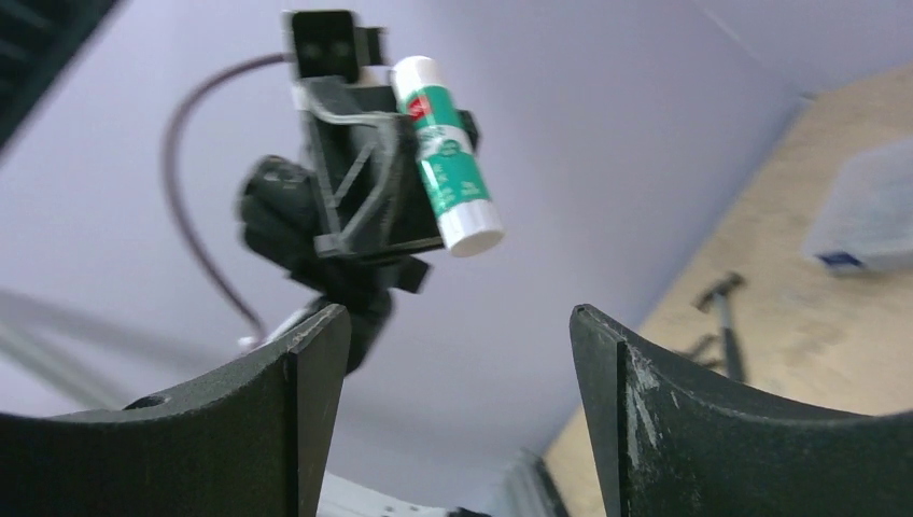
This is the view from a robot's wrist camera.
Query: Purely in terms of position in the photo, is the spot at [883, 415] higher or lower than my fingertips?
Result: In the photo, the spot at [883, 415] appears lower than the fingertips.
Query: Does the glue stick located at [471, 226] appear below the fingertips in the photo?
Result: No.
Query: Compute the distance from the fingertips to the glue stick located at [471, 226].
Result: The gap is 0.038 m.
